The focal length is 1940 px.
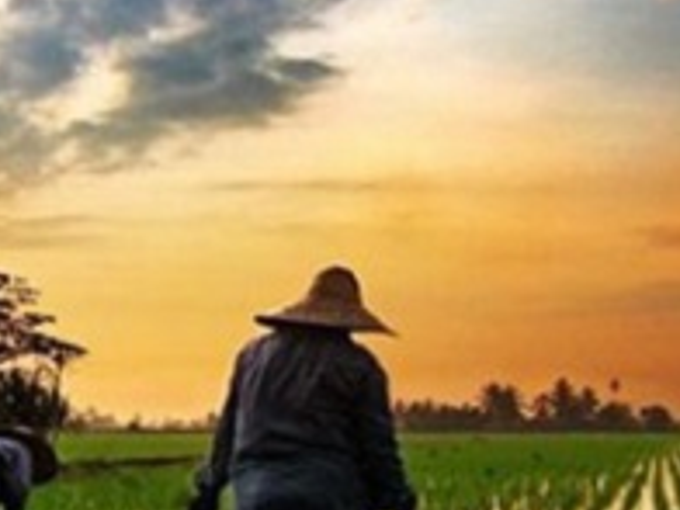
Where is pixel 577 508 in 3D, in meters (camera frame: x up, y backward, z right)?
(-2.37, -18.40, 2.21)

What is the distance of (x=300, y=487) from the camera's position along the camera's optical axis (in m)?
5.77

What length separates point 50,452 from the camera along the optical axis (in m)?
8.17

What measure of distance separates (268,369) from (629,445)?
45.1 metres

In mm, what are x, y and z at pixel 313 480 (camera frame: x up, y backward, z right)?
(-671, -5781, -79)

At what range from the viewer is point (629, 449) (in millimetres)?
45614

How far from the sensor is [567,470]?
2848 cm

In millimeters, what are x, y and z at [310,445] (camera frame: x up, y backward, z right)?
(-573, -5838, -90)

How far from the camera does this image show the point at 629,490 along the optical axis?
22.4m

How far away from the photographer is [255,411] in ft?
19.5

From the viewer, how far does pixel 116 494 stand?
1960 centimetres

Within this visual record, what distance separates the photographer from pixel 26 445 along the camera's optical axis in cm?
816

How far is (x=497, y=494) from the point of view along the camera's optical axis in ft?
64.7
